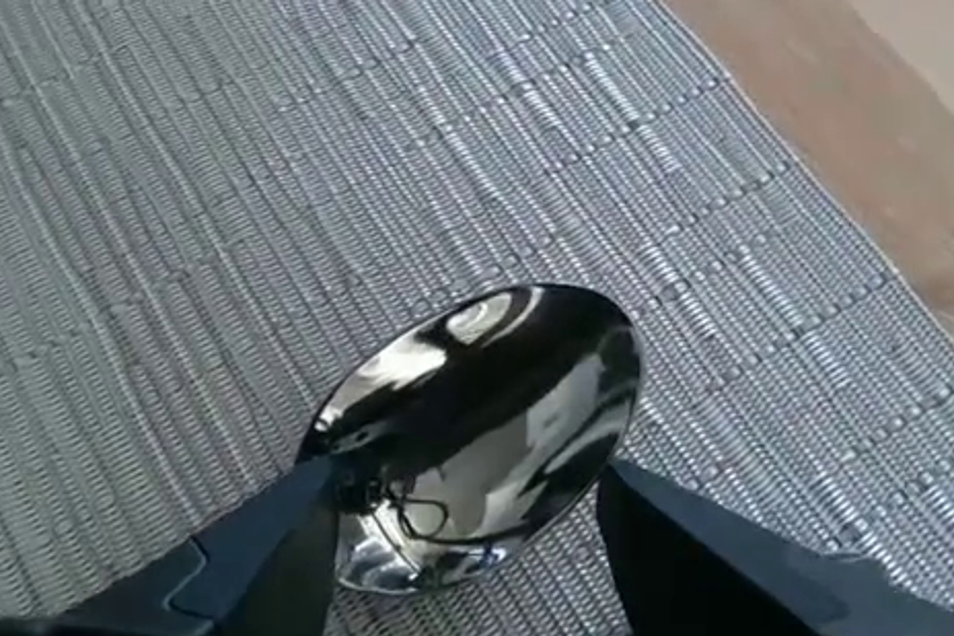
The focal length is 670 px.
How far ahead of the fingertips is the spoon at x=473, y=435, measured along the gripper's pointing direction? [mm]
Approx. 6 millimeters.
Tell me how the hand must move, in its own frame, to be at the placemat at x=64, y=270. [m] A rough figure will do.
Left 0.08 meters, then up 0.03 meters, then forward 0.04 meters.
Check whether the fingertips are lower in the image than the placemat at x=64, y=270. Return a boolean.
True.
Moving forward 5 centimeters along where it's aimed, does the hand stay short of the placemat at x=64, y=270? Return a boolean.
False
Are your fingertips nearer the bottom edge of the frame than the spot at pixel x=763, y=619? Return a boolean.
False.
